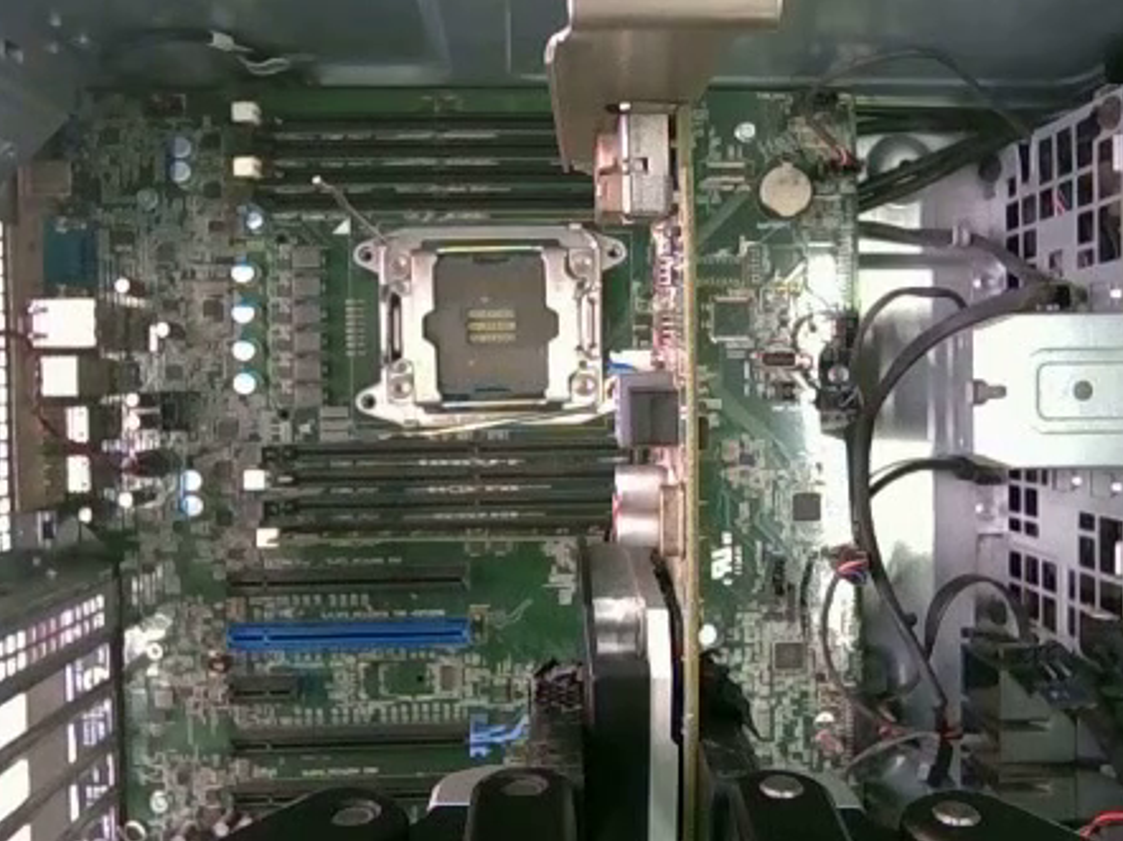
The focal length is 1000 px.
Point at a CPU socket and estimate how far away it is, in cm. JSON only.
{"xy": [486, 308], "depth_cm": 38.0}
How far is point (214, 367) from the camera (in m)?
0.377
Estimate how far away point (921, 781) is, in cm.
37.9
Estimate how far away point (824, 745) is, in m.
0.391
